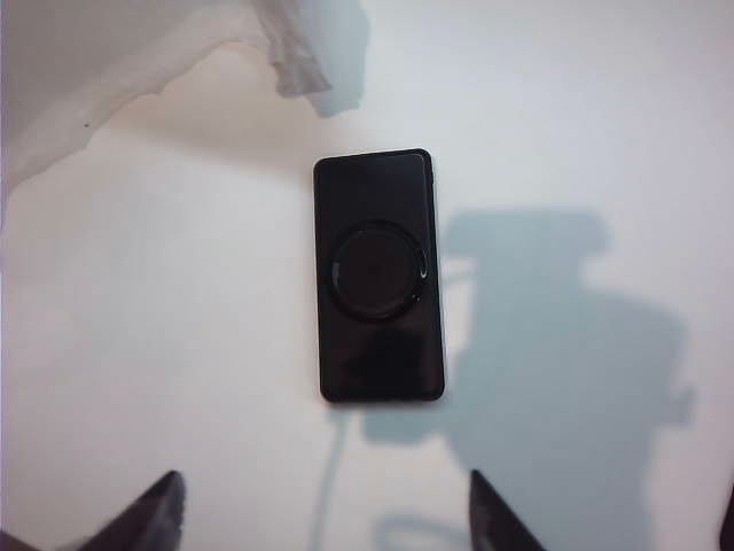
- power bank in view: Yep
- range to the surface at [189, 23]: 348 mm
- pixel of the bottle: Not visible
